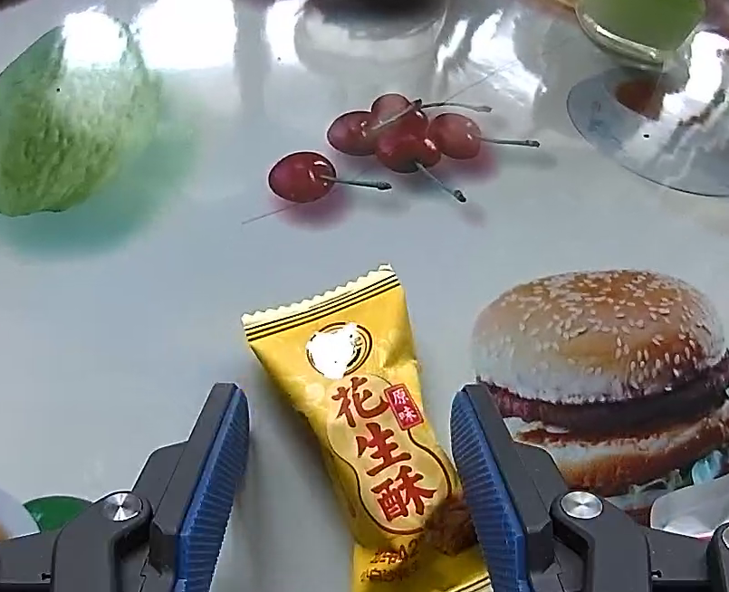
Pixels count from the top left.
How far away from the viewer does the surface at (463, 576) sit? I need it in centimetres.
10.4

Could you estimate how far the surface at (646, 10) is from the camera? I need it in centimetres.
18.1

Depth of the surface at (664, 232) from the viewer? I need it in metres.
0.167

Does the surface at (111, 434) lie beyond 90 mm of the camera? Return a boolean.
true

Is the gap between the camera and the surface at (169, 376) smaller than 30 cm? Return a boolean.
true

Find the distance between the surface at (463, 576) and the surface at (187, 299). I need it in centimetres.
9.4

